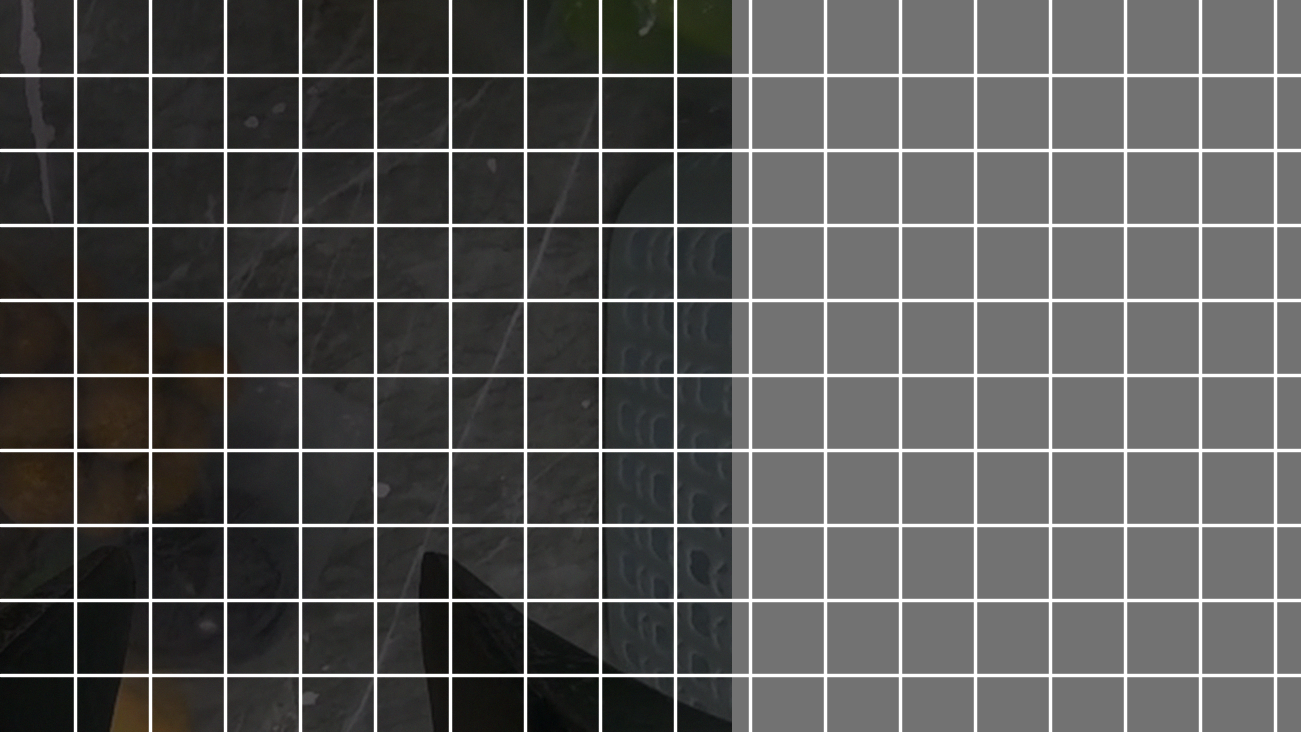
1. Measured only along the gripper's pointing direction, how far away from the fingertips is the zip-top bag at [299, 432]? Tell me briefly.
Still 132 mm.
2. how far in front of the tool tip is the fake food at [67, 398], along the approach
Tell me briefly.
Still 65 mm.
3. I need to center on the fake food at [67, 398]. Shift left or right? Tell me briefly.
Easy: left.
